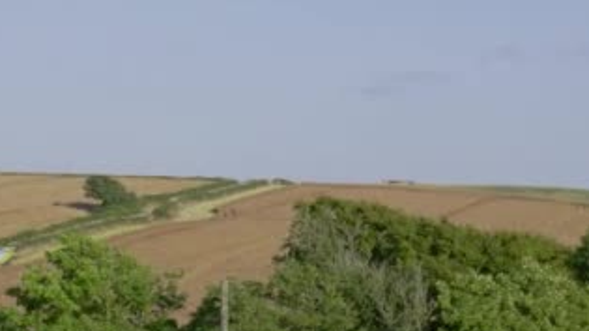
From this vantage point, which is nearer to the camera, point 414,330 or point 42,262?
point 414,330

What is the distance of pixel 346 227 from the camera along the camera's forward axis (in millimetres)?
69512

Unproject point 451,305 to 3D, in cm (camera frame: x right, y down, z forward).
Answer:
(567, 507, 5731)

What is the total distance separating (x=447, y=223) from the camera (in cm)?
6843

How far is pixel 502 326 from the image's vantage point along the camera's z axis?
5453cm

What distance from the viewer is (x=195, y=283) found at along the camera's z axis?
70473 millimetres

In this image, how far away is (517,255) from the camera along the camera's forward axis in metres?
66.2

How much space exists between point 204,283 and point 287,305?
10173 mm

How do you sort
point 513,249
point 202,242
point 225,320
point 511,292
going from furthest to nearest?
point 202,242 > point 513,249 > point 511,292 > point 225,320

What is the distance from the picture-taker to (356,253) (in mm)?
68145

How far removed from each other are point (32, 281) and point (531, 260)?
18.7 m

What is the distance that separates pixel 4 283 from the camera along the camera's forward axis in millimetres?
70951

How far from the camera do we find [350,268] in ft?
211

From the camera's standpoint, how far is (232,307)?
5712 centimetres

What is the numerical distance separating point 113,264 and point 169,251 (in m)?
16.1

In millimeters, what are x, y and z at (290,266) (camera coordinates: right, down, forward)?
(-147, 3937, 61700)

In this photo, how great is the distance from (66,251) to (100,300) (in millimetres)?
2461

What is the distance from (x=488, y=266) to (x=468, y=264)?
1.03 meters

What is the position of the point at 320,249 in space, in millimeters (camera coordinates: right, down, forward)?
(1117, 3596, 67670)

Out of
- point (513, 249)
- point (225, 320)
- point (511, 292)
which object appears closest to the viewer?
point (225, 320)

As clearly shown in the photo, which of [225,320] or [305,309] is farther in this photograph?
[305,309]

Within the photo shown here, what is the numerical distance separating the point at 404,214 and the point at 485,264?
212 inches

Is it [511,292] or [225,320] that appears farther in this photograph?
[511,292]
